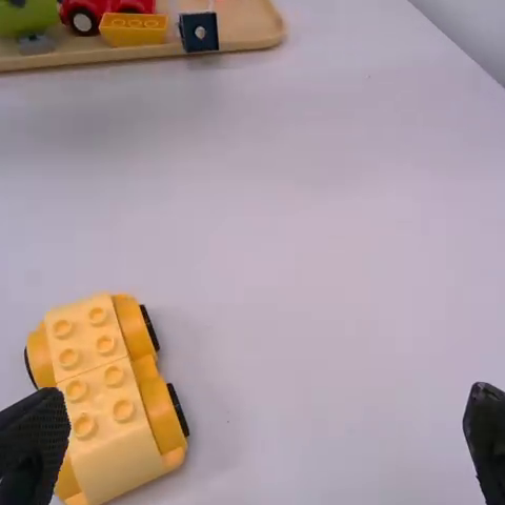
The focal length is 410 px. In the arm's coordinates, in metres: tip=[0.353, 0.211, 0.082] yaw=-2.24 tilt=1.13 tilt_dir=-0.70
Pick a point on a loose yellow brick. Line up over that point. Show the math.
Loose yellow brick: at (133, 28)
Going straight down, the gripper lands at: (249, 495)
Error right in the image ≈ -0.122 m
Error up in the image ≈ 0.388 m
Image right, in the arm's axes = (cos(yaw), sin(yaw)) = (cos(-2.24), sin(-2.24)) = (-0.620, -0.784)
Image up, in the arm's axes = (-sin(yaw), cos(yaw)) = (0.784, -0.620)
Move = error right × image right + error up × image up = -0.122 × (-0.620, -0.784) + 0.388 × (0.784, -0.620) = (0.380, -0.145) m
Target = tip + move = (0.353, 0.211) + (0.380, -0.145) = (0.733, 0.066) m
Length of the move = √(0.380² + (-0.145)²) = 0.407 m
Lined up before the move (within 0.02 m)? 0.407 ≥ 0.02, so no
